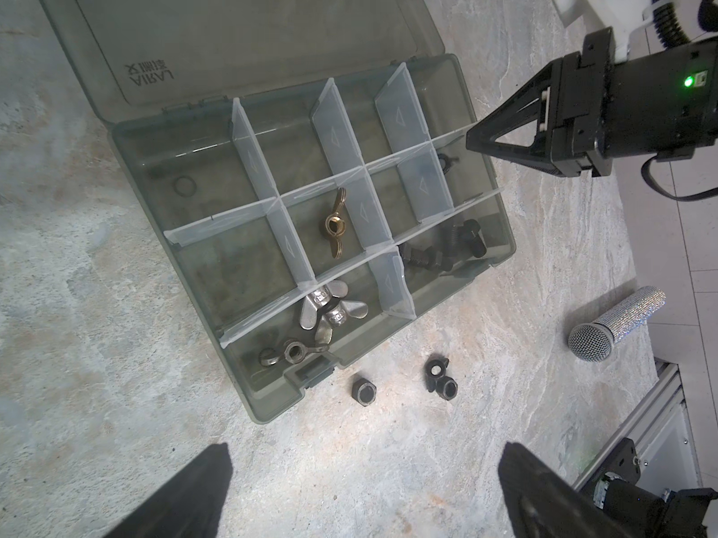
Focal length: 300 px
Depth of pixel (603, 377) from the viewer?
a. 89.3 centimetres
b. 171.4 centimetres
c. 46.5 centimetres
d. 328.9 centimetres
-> c. 46.5 centimetres
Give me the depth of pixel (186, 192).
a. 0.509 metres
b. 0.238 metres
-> b. 0.238 metres
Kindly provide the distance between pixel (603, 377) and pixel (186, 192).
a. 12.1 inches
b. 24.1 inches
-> b. 24.1 inches
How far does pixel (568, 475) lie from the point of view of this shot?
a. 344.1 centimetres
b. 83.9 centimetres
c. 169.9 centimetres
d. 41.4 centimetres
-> d. 41.4 centimetres
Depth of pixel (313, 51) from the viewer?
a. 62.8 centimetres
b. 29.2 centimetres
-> b. 29.2 centimetres
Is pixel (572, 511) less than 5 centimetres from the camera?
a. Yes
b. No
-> b. No
